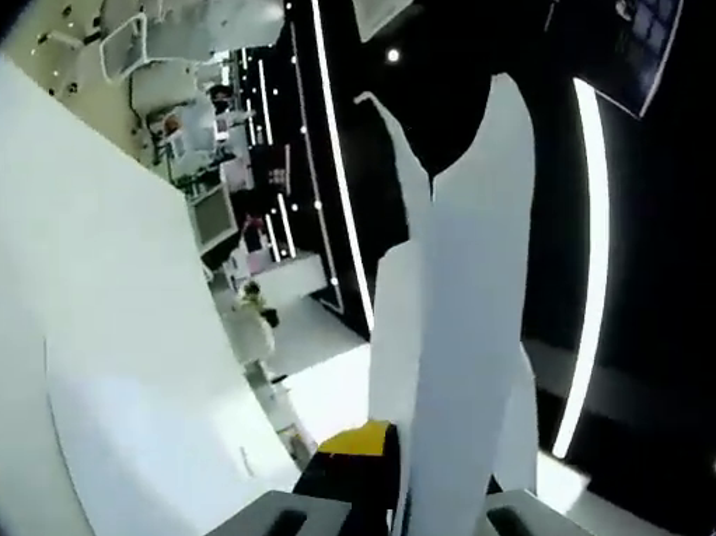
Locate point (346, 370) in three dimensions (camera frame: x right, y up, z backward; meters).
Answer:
(-0.198, -1.617, -4.509)

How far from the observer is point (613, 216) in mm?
1399

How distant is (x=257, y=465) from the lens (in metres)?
0.41

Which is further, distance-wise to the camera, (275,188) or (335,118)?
(335,118)

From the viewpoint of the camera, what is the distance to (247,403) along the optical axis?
2.209 ft

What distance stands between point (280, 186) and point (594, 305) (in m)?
2.93

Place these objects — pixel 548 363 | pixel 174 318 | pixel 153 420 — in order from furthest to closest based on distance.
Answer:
pixel 548 363
pixel 174 318
pixel 153 420

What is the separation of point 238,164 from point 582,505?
4.55m

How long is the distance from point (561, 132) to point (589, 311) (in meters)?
1.28

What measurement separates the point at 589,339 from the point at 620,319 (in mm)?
403

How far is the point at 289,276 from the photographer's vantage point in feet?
19.51

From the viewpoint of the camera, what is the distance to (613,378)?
1542mm

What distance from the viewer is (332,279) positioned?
5.96 meters

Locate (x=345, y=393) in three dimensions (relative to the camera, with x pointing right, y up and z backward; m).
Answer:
(-0.209, -1.795, -3.968)

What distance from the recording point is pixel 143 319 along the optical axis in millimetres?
223

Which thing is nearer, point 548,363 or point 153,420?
point 153,420

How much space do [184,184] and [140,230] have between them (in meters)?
3.60

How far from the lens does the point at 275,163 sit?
2.69m

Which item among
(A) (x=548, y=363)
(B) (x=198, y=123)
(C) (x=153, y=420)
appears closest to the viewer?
(C) (x=153, y=420)

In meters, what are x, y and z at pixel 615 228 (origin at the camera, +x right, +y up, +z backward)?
(1.700, 0.302, -1.403)

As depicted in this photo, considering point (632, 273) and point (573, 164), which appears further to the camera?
point (573, 164)

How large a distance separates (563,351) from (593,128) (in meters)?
1.80

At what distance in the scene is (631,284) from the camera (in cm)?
136.1
